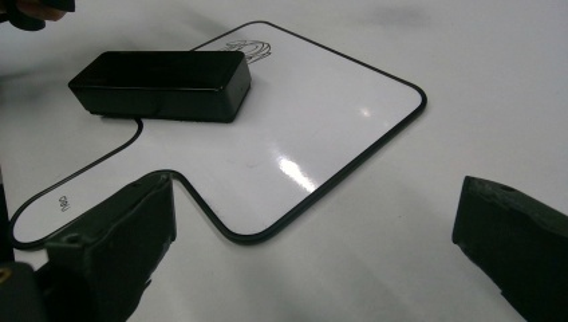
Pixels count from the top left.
(1) Can u tell how long the black eraser block is
(in m)
Solution: approx. 0.130 metres
(2) What distance is the small white paddle-shaped whiteboard from the camera at, in m?
Solution: approx. 0.194 metres
(3) The black eraser block is how far from the camera, in m?
Solution: approx. 0.199 metres
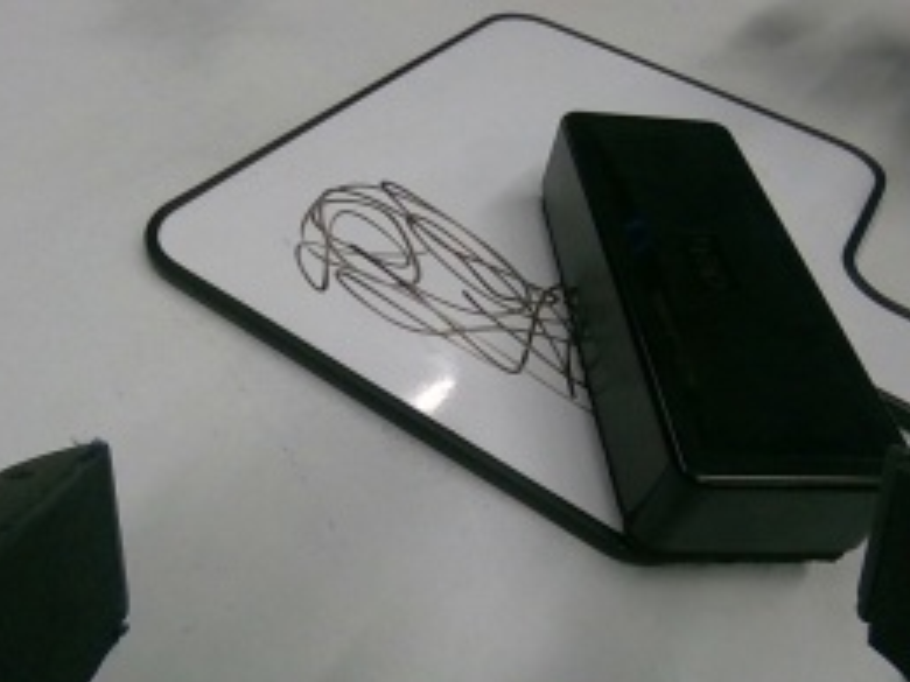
(4) Can u tell how long the scribble is
(in m)
Solution: approx. 0.081 metres
(5) What distance is the scribble from the camera at, in m?
Solution: approx. 0.205 metres
(6) The eraser is how far from the camera, in m?
Solution: approx. 0.156 metres
